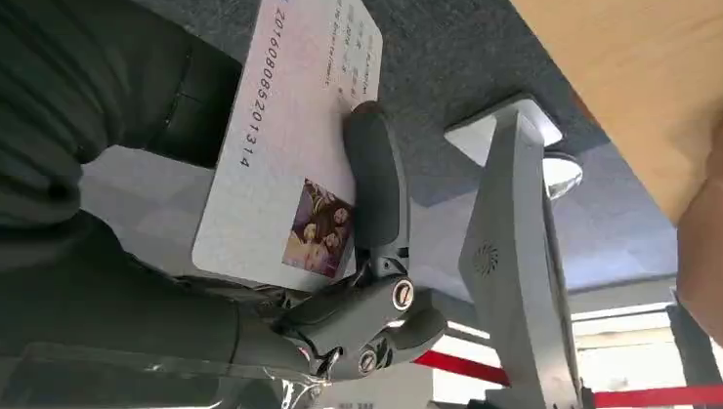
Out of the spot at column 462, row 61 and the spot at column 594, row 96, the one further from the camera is the spot at column 462, row 61.
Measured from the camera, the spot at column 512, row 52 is 1.22 metres away.
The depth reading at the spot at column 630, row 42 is 0.26 metres.
